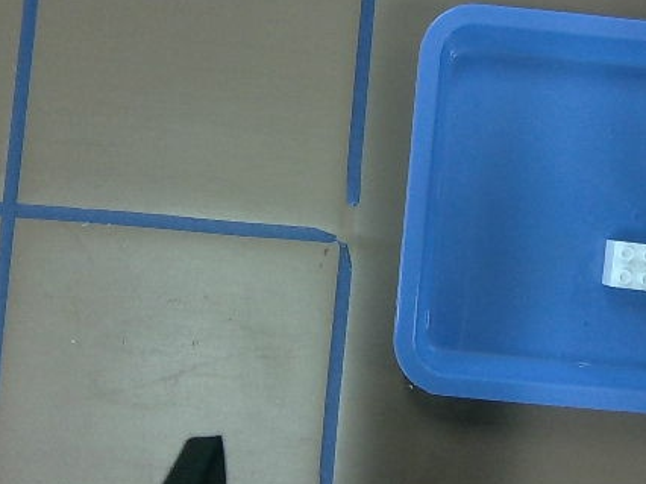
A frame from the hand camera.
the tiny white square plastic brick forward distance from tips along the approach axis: 326 mm
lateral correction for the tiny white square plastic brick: Right
